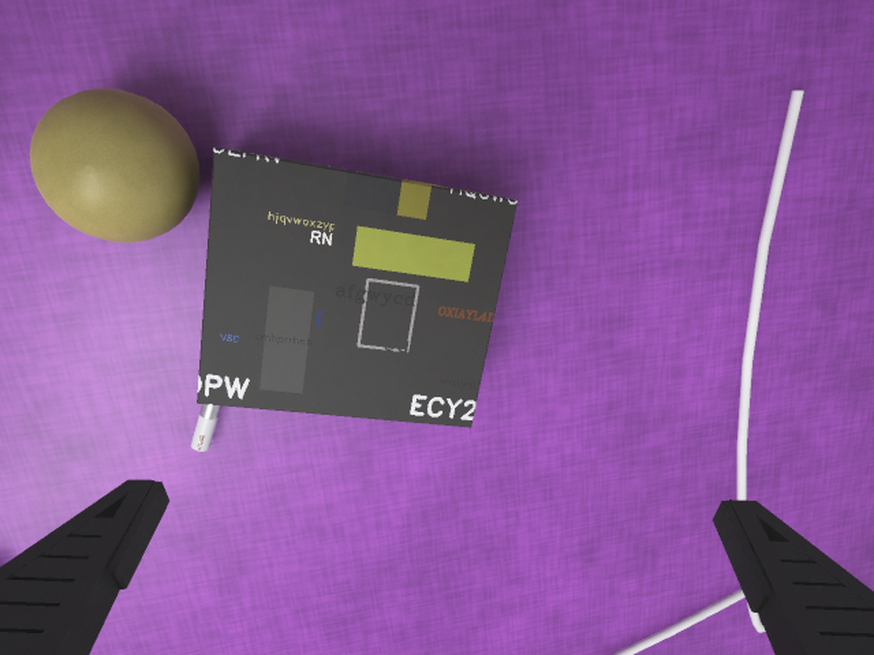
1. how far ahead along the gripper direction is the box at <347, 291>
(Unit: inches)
6.3 inches or so.
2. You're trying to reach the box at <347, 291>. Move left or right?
From what I can see, left.
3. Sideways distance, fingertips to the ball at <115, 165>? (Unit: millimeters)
Best guess: 134 millimeters to the left.
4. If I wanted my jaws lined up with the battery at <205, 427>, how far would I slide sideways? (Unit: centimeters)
I'd say 13.6 centimeters to the left.
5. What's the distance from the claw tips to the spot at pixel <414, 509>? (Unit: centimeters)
Looks like 27.6 centimeters.
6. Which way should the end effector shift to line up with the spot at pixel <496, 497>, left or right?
It's right for the spot at pixel <496, 497>.
